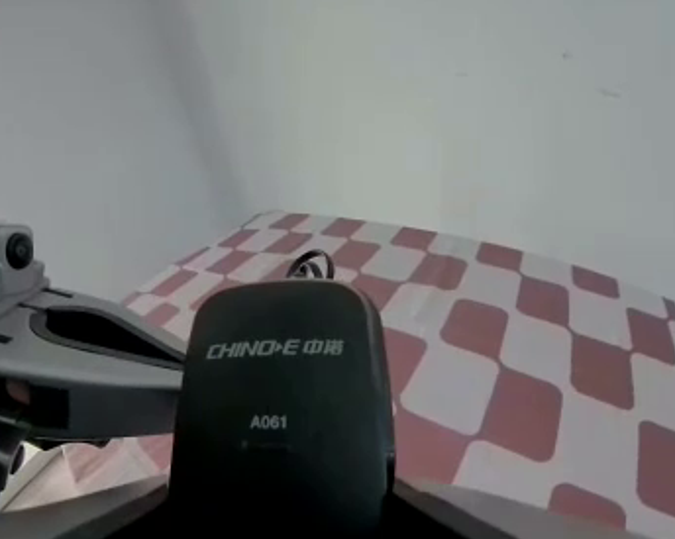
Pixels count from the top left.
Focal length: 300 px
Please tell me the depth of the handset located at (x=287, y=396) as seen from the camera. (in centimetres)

It's about 7.3 cm away.

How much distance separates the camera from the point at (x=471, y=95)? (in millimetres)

About 818 mm from the camera.

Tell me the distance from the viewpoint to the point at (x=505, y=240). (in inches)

It's roughly 38.5 in from the lens.

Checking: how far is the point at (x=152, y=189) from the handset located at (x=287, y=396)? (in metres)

They're about 1.550 m apart.

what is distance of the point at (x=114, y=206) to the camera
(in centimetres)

It's about 112.1 cm away.

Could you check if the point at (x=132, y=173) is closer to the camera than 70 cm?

no

